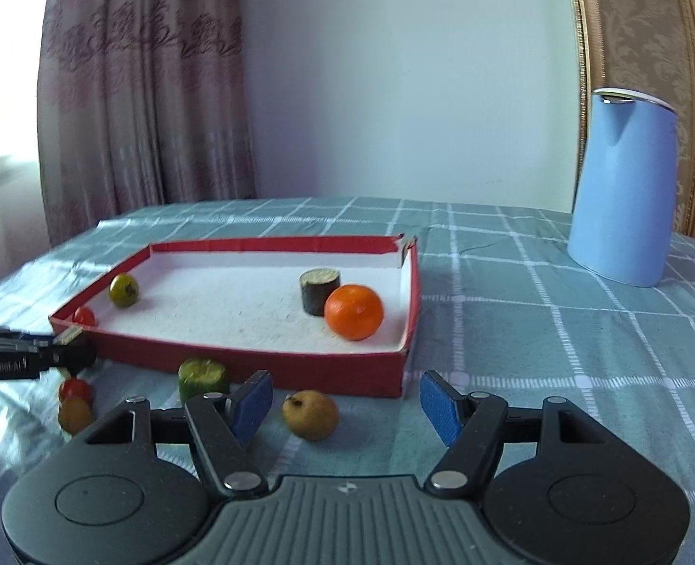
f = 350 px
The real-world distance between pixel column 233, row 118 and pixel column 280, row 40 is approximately 37.7 centimetres.
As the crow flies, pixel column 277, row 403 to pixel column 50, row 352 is 16.2 centimetres.
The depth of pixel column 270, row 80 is 118.7 centimetres.
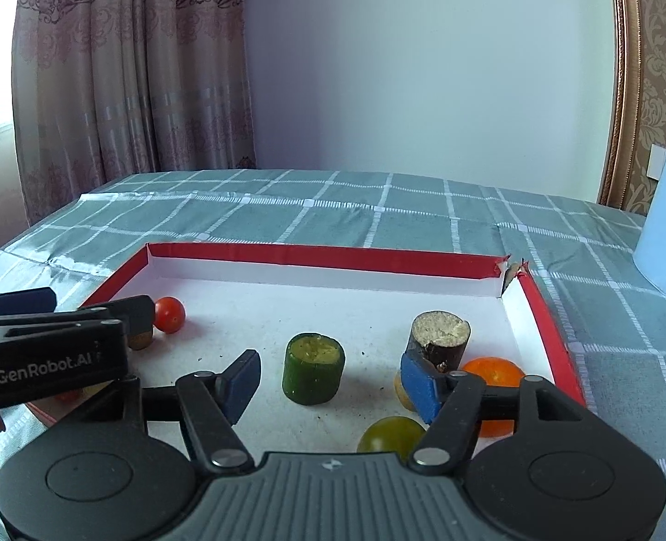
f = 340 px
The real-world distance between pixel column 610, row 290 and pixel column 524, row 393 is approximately 29.3 centimetres.
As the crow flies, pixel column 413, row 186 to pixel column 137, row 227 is 39.4 centimetres.
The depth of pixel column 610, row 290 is 26.1 centimetres.
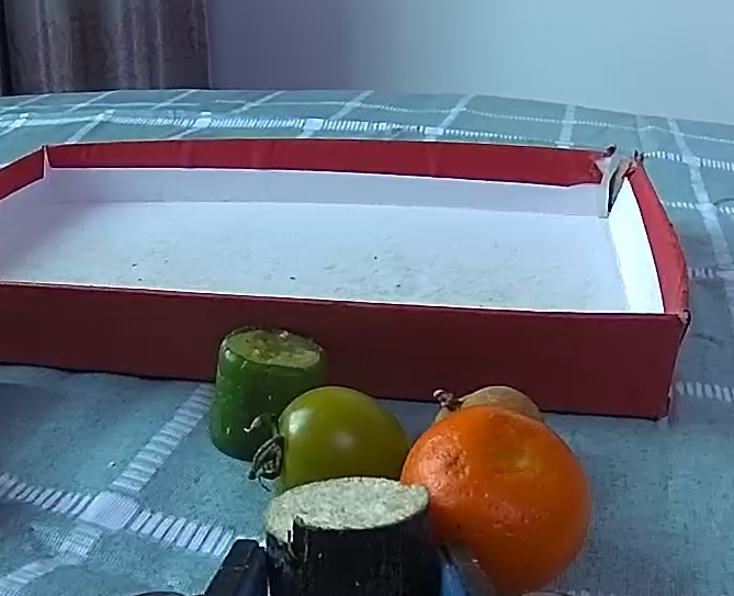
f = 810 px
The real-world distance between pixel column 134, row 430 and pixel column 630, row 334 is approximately 15.0 centimetres.
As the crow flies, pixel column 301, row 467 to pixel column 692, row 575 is 9.9 centimetres.
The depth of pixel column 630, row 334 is 22.9 centimetres.
